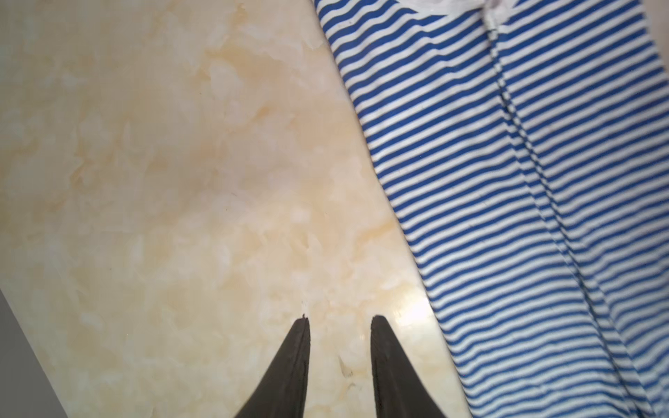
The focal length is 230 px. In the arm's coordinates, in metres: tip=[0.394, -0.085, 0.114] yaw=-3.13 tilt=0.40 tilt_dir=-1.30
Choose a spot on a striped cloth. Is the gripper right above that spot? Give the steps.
Striped cloth: pixel (514, 119)
Where the gripper would land: (349, 255)
Error right in the image: about 0.125 m
Error up in the image: about 0.101 m
Image right, in the arm's axes = (cos(yaw), sin(yaw)) = (cos(-3.13), sin(-3.13)) = (-1.000, -0.012)
Image up, in the arm's axes = (-sin(yaw), cos(yaw)) = (0.012, -1.000)
Move = error right * image right + error up * image up = 0.125 * (-1.000, -0.012) + 0.101 * (0.012, -1.000) = (-0.124, -0.103) m
Goal = tip + move = (0.394, -0.085) + (-0.124, -0.103) = (0.270, -0.188) m
Distance to move = sqrt((-0.124)^2 + (-0.103)^2) = 0.161 m
Lined up (within 0.02 m)? 0.161 >= 0.02, so no
